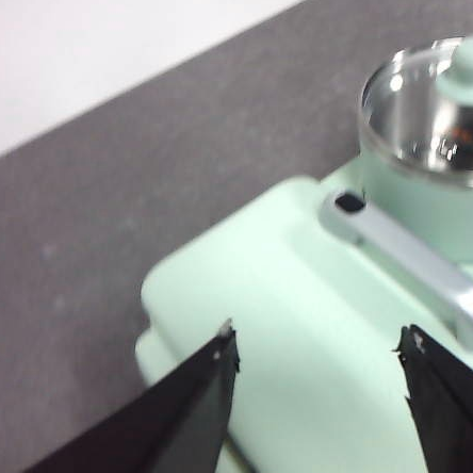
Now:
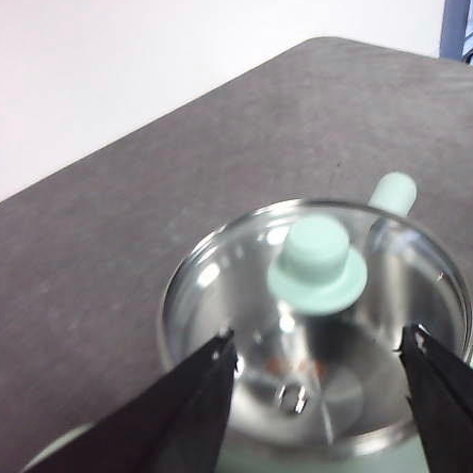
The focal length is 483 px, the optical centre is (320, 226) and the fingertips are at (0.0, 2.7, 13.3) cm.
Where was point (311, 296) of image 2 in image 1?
[466, 94]
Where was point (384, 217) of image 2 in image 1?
out of view
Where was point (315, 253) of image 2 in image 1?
out of view
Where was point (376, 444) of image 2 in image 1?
out of view
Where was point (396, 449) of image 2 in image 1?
out of view
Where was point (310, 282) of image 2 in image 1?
[467, 83]
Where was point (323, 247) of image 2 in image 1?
out of view
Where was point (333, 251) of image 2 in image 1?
out of view
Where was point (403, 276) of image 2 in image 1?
out of view
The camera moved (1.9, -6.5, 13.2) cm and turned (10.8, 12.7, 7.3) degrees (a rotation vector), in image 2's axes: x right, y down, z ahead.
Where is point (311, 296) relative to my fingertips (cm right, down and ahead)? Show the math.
Same point in image 1: (466, 94)
Lens distortion: small
With the camera's turn undone = (466, 94) rotated by (-10.8, -12.7, -7.3) degrees = (341, 182)
Disparity in y = 182 - 296 = -114 px
Pixels from centre = 182 - 226 = -44 px
Depth = (focal length · move down - pixels from centre · move ahead) / disparity = (483 · (-6.5) - (-44) · 13.2) / (-114) = (-3139.5 - (-580.8)) / (-114) = -2558.7 / (-114) = 22.4 cm
Right of the camera = (x - centre x) · depth / focal length = (311 - 320) · 22.4 / 483 = -0.4 cm
Down from the camera = (y - centre y) · depth / focal length = (296 - 226) · 22.4 / 483 = 3.2 cm
Offset = (right, down, depth) - fingertips = (-0.4, 3.2, 22.4) - (0.0, 2.7, 13.3) = (-0.4, 0.5, 9.1) cm
Would the fingertips close on that exact spot? no
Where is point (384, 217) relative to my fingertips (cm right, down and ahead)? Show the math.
Same point in image 1: out of view, so can't triangulate
Depth ≈ 28.6 cm
Right of the camera = (x - centre x) · depth / focal length = (384 - 320) · 28.6 / 483 = 3.8 cm
Down from the camera = (y - centre y) · depth / focal length = (217 - 226) · 28.6 / 483 = -0.5 cm
Offset = (right, down, depth) - fingertips = (3.8, -0.5, 28.6) - (0.0, 2.7, 13.3) = (3.8, -3.2, 15.3) cm
Would the fingertips close on that exact spot? no
